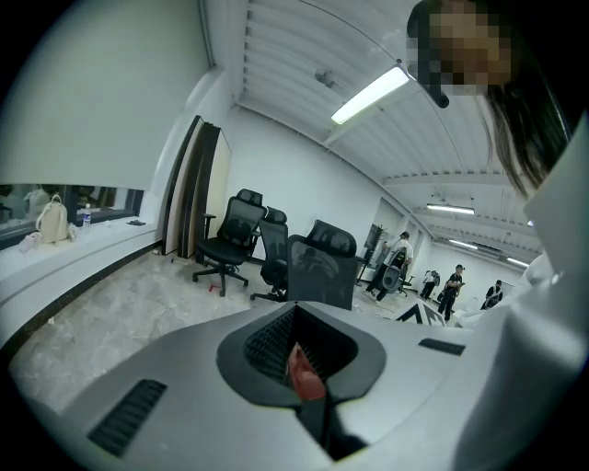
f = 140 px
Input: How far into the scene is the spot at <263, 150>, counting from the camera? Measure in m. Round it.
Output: Close to 2.5 m.
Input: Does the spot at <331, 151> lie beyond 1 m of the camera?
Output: yes
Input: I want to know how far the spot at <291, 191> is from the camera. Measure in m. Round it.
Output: The camera is 2.8 m from the spot at <291, 191>.
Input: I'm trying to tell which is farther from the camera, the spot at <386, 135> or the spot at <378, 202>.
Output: The spot at <378, 202> is more distant.
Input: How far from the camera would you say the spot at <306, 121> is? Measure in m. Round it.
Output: About 2.4 m from the camera.
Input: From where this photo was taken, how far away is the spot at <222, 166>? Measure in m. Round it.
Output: Roughly 1.9 m.
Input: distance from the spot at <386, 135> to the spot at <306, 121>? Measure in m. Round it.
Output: Somewhere around 1.6 m.
